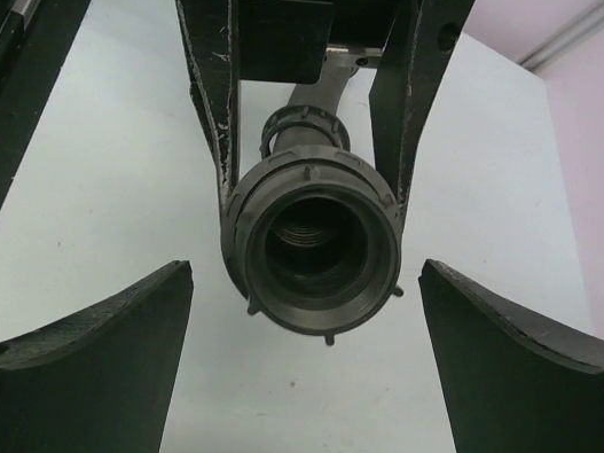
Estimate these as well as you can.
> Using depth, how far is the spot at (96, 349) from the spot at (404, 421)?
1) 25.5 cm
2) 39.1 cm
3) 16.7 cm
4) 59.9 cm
2)
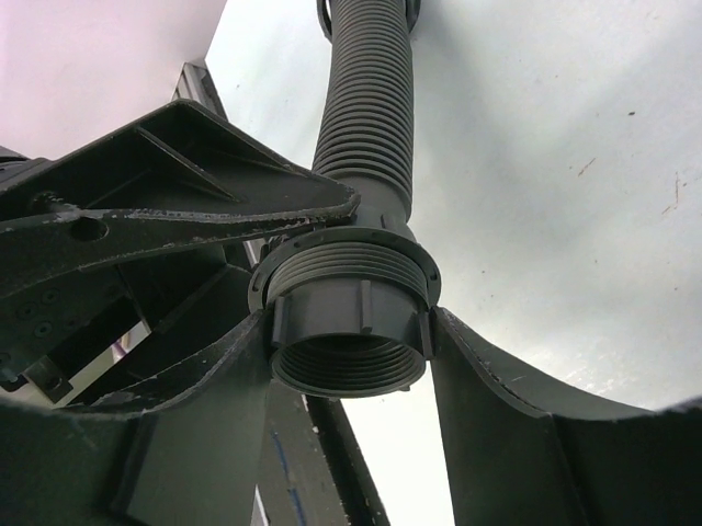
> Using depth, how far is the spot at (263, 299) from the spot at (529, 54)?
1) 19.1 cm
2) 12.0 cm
1)
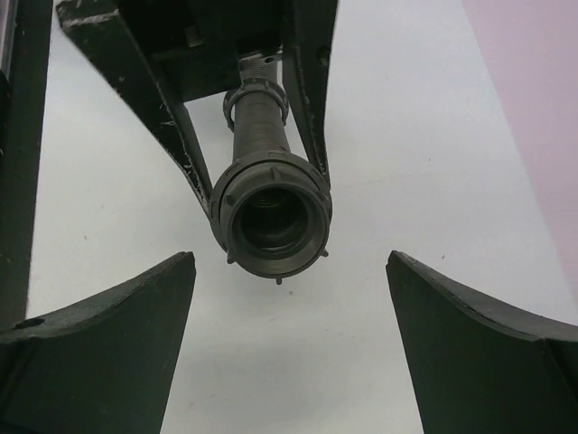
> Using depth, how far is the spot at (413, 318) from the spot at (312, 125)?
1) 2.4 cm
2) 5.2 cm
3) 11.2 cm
3)
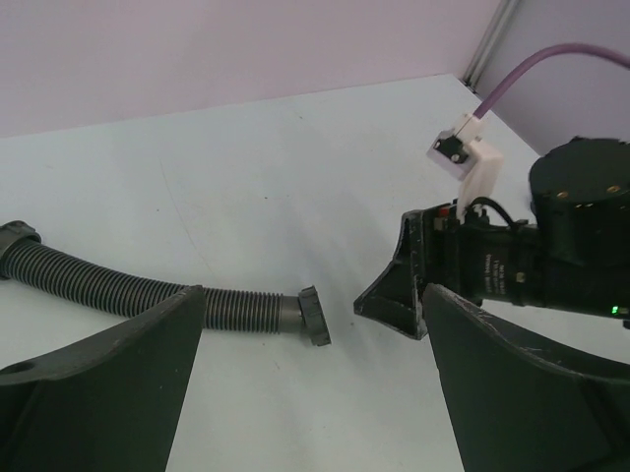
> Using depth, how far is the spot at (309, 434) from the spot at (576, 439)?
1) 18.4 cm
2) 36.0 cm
2)
